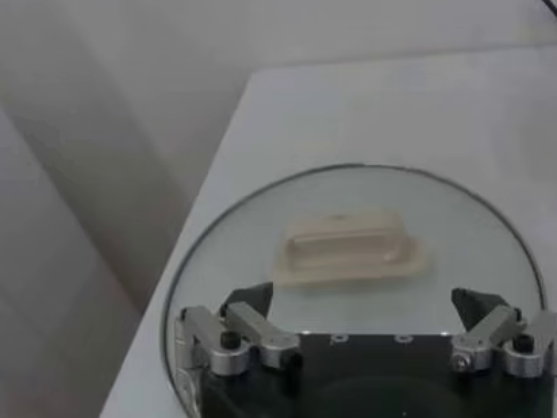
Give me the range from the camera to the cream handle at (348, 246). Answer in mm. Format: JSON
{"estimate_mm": 315}
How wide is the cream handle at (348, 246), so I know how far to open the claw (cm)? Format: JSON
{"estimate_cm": 4.7}
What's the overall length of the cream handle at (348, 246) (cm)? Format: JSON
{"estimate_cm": 10.3}
